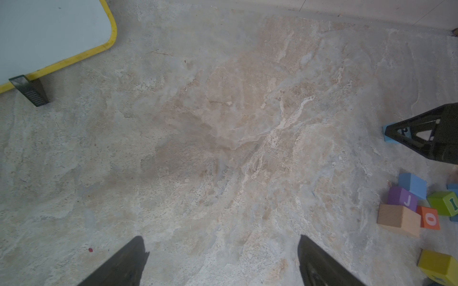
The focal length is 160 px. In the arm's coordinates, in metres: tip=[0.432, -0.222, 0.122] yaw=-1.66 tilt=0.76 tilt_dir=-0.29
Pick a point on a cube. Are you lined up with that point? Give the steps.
Cube: at (409, 181)
Where the gripper would land if it went straight down: (206, 218)
Error right in the image: about 0.304 m
Error up in the image: about 0.045 m
Image right, in the arm's axes = (cos(yaw), sin(yaw)) = (cos(-1.66), sin(-1.66)) = (-0.089, -0.996)
Image up, in the arm's axes = (-sin(yaw), cos(yaw)) = (0.996, -0.089)
Move = error right * image right + error up * image up = 0.304 * (-0.089, -0.996) + 0.045 * (0.996, -0.089) = (0.018, -0.307) m
Target = tip + move = (0.432, -0.222) + (0.018, -0.307) = (0.450, -0.529) m
Length of the move = sqrt(0.018^2 + (-0.307)^2) = 0.308 m
Lined up (within 0.02 m)? 0.308 >= 0.02, so no
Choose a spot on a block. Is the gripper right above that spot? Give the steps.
Block: at (398, 218)
Where the gripper would land if it went straight down: (206, 218)
Error right in the image: about 0.253 m
Error up in the image: about -0.002 m
Image right, in the arm's axes = (cos(yaw), sin(yaw)) = (cos(-1.66), sin(-1.66)) = (-0.089, -0.996)
Image up, in the arm's axes = (-sin(yaw), cos(yaw)) = (0.996, -0.089)
Move = error right * image right + error up * image up = 0.253 * (-0.089, -0.996) + (-0.002) * (0.996, -0.089) = (-0.025, -0.252) m
Target = tip + move = (0.432, -0.222) + (-0.025, -0.252) = (0.407, -0.474) m
Length of the move = sqrt((-0.025)^2 + (-0.252)^2) = 0.253 m
Lined up (within 0.02 m)? 0.253 >= 0.02, so no
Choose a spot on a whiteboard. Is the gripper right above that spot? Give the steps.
Whiteboard: at (48, 30)
Where the gripper would land if it went straight down: (206, 218)
Error right in the image: about -0.172 m
Error up in the image: about 0.180 m
Image right, in the arm's axes = (cos(yaw), sin(yaw)) = (cos(-1.66), sin(-1.66)) = (-0.089, -0.996)
Image up, in the arm's axes = (-sin(yaw), cos(yaw)) = (0.996, -0.089)
Move = error right * image right + error up * image up = -0.172 * (-0.089, -0.996) + 0.180 * (0.996, -0.089) = (0.195, 0.155) m
Target = tip + move = (0.432, -0.222) + (0.195, 0.155) = (0.627, -0.067) m
Length of the move = sqrt(0.195^2 + 0.155^2) = 0.249 m
Lined up (within 0.02 m)? 0.249 >= 0.02, so no
